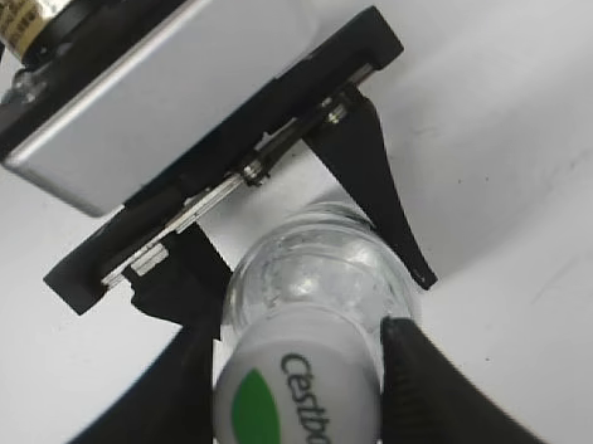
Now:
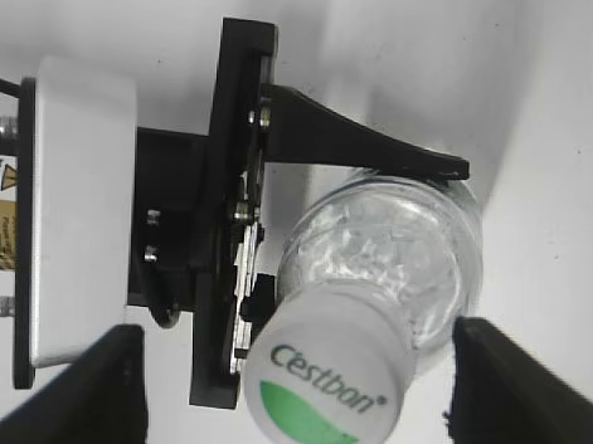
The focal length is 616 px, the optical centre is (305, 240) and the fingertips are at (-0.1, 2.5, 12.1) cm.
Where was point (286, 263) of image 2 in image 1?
[259, 254]
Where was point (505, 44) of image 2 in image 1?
[505, 203]
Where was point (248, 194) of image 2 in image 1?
[263, 156]
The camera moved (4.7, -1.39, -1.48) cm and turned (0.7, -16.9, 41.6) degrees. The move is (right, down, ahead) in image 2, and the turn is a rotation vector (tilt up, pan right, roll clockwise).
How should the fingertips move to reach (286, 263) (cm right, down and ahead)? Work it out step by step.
Match in image 1: (259, 254)
Lens distortion: small
Corrected for the turn = (259, 254) rotated by (-0.7, 16.9, -41.6) degrees = (451, 224)
Parallax in x = 451 − 286 = 165 px
Pixels from centre = 451 − 305 = 146 px
Depth = (focal length × move right − pixels from centre × move ahead) / parallax = (616 × 4.7 − 146 × (-1.48)) / 165 = (2895.2 − (-216.08)) / 165 = 3111.28 / 165 = 18.9 cm
Right of the camera = (x − centre x) × depth / focal length = (286 − 305) × 18.9 / 616 = -0.6 cm
Down from the camera = (y − centre y) × depth / focal length = (263 − 240) × 18.9 / 616 = 0.7 cm
Offset = (right, down, depth) − fingertips = (-0.6, 0.7, 18.9) − (-0.1, 2.5, 12.1) = (-0.5, -1.8, 6.8) cm
Between the fingers? no
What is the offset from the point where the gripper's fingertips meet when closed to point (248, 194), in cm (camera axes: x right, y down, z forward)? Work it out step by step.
Match in image 1: (263, 156)
Lens distortion: small
Corrected for the turn = (263, 156) rotated by (-0.7, 16.9, -41.6) degrees = (387, 148)
Parallax in x = 387 − 248 = 139 px
Pixels from centre = 387 − 305 = 82 px
Depth = (focal length × move right − pixels from centre × move ahead) / parallax = (616 × 4.7 − 82 × (-1.48)) / 139 = (2895.2 − (-121.36)) / 139 = 3016.56 / 139 = 21.7 cm
Right of the camera = (x − centre x) × depth / focal length = (248 − 305) × 21.7 / 616 = -2.0 cm
Down from the camera = (y − centre y) × depth / focal length = (194 − 240) × 21.7 / 616 = -1.6 cm
Offset = (right, down, depth) − fingertips = (-2.0, -1.6, 21.7) − (-0.1, 2.5, 12.1) = (-1.9, -4.1, 9.6) cm
Between the fingers? no
